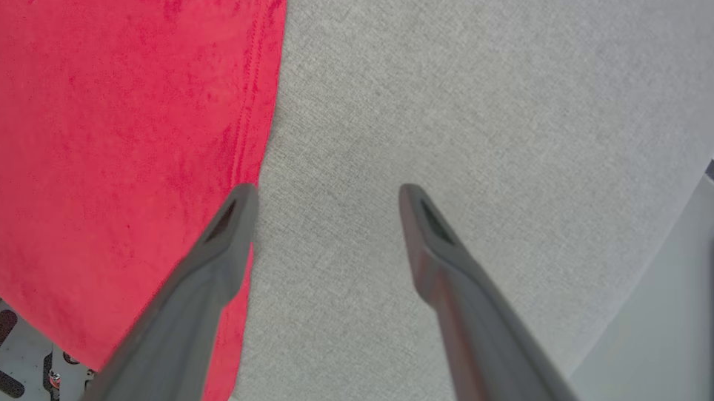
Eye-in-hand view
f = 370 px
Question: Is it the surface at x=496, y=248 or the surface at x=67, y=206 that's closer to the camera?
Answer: the surface at x=67, y=206

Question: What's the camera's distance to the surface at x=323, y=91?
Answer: approx. 0.22 metres

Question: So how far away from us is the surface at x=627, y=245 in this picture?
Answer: approx. 0.31 metres

